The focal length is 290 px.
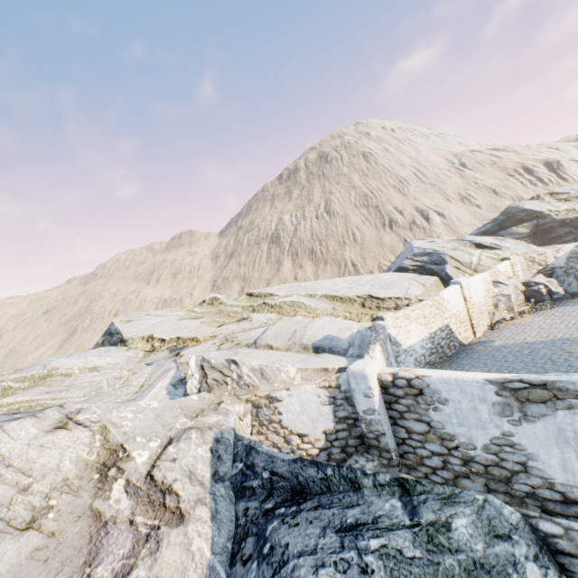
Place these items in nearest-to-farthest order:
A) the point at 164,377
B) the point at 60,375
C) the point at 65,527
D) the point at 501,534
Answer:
the point at 501,534 < the point at 65,527 < the point at 164,377 < the point at 60,375

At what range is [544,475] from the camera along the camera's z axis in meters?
4.95

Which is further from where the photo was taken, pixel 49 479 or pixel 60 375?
pixel 60 375

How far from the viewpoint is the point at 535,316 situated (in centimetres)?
1606

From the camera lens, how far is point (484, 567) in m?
4.08

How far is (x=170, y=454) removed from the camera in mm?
5672

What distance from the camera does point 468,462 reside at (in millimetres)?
5750

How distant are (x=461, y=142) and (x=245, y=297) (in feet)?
285

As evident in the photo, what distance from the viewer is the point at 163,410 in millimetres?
6859

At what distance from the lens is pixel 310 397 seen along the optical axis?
7445 millimetres

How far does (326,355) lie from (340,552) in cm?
637

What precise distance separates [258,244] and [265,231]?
4.31 meters

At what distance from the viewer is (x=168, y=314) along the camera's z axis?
16891 mm

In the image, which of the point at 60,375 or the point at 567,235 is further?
the point at 567,235

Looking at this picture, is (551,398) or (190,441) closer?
(551,398)

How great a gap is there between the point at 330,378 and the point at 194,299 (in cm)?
6342

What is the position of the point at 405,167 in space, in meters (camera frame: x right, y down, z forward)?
(26.60, -27.85, 66.25)

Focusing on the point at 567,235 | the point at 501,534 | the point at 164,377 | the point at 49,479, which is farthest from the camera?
the point at 567,235

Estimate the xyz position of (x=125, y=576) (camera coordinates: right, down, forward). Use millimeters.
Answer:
(-2435, 4296, 4316)

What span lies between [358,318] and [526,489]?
38.9 ft

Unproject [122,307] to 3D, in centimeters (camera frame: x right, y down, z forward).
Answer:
(-4137, 460, 7175)

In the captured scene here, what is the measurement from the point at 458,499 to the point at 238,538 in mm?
3637

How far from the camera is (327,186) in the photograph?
7262 cm
